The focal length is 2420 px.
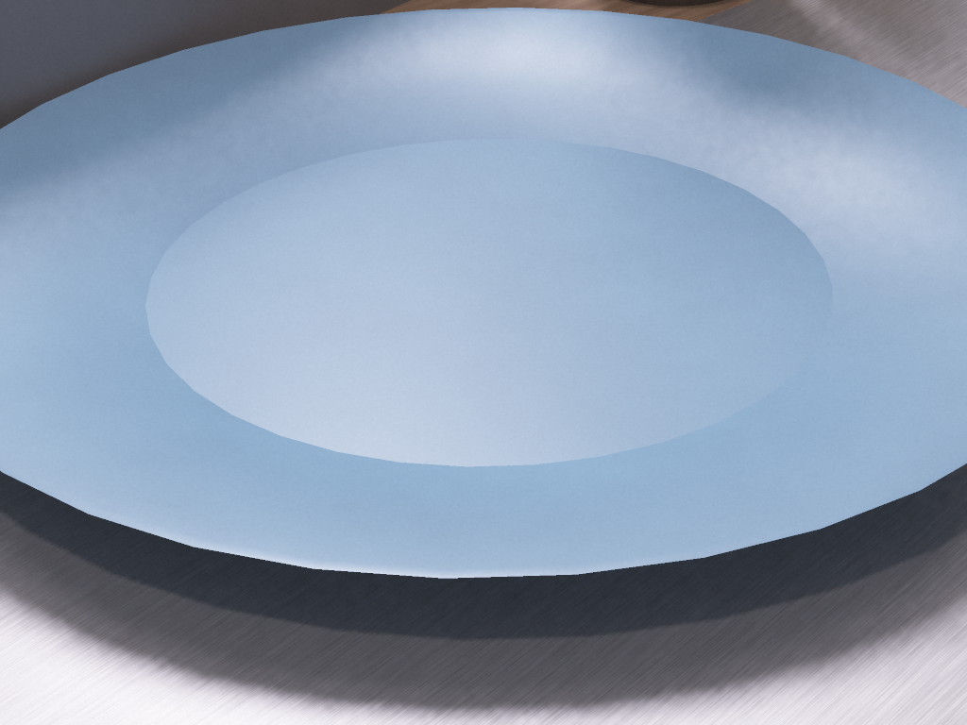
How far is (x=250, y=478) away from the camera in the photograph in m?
0.465

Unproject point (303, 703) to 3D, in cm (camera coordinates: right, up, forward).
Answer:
(-3.1, -6.0, 42.3)

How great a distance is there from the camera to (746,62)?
627mm

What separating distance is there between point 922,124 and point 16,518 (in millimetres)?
247

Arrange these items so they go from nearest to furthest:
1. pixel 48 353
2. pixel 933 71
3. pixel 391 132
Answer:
pixel 48 353
pixel 391 132
pixel 933 71

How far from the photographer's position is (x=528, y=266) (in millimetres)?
554

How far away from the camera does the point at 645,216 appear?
0.575 meters

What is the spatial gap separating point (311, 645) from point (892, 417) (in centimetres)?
12.6

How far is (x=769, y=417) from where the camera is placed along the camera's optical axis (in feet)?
1.607

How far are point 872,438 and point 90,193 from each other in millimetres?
206

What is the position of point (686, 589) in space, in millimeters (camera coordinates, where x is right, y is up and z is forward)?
(38, -42, 451)

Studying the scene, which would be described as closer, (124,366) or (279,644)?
(279,644)

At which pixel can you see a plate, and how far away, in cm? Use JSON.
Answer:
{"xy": [484, 293], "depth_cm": 54.3}

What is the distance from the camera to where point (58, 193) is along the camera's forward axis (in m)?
0.572

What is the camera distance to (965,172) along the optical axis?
0.570m

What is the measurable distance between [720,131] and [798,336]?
9.7cm

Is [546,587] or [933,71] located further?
[933,71]

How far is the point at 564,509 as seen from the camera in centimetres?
45.3
